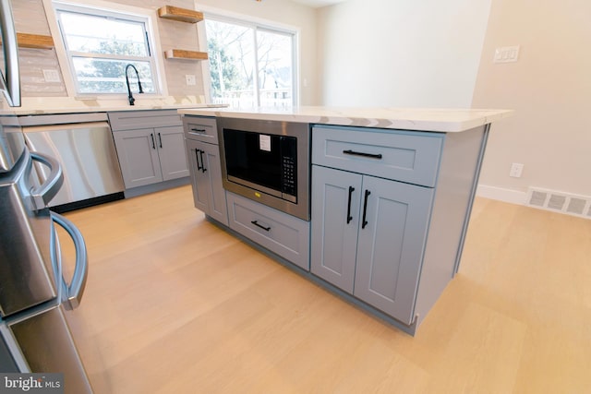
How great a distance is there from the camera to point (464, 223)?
1.46m

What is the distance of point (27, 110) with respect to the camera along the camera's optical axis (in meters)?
2.13

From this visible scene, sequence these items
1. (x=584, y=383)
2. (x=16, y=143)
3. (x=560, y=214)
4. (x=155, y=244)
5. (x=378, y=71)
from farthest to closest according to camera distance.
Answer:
(x=378, y=71), (x=560, y=214), (x=155, y=244), (x=584, y=383), (x=16, y=143)

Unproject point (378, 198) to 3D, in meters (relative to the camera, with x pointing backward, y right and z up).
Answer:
(-1.10, 0.33, -0.01)

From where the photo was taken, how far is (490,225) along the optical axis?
225 cm

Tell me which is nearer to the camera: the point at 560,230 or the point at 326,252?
the point at 326,252

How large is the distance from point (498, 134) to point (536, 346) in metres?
2.17

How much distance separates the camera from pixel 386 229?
1115 millimetres

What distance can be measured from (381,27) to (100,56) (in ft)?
11.5

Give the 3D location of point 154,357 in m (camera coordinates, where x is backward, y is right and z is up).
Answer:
(-1.15, -0.59, -0.67)

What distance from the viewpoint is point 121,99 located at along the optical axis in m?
3.04

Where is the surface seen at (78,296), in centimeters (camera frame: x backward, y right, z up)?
(-65, -52, -24)

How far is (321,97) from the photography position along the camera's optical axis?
16.4 ft

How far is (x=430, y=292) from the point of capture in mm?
1291

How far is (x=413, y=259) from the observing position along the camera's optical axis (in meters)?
1.07

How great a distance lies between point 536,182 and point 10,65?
3.48 m

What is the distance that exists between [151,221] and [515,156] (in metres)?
3.41

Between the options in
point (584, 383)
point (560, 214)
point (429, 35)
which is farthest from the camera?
point (429, 35)

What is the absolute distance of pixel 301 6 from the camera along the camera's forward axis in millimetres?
4344

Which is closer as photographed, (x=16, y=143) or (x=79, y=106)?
(x=16, y=143)

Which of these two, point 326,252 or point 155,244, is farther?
point 155,244

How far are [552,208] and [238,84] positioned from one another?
4003 mm

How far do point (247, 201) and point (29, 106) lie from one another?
2351mm
